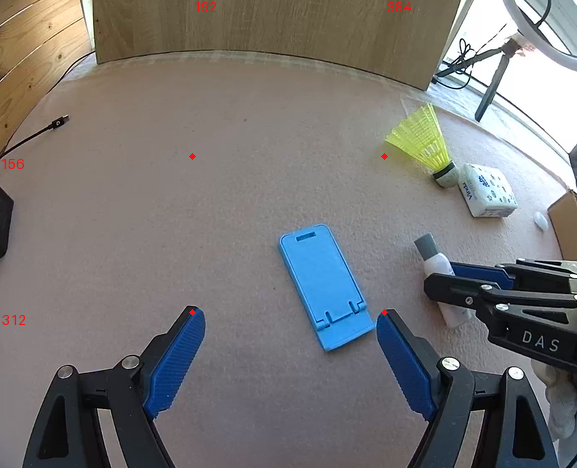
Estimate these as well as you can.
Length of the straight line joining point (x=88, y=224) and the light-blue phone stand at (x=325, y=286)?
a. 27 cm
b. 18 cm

b

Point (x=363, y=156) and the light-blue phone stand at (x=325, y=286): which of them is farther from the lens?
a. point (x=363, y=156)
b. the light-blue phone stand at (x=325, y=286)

a

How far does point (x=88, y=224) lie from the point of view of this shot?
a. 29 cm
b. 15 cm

b

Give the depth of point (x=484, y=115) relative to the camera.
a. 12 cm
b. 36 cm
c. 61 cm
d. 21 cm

b

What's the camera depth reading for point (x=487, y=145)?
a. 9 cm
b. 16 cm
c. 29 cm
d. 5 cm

c

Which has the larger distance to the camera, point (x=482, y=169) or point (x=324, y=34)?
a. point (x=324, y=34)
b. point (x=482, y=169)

a

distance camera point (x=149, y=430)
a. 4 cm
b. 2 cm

a

